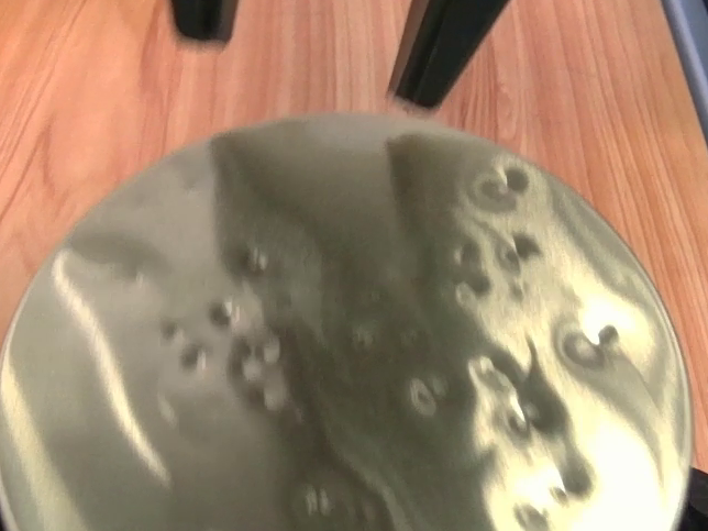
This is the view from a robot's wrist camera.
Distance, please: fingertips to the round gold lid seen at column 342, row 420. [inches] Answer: 2.9 inches
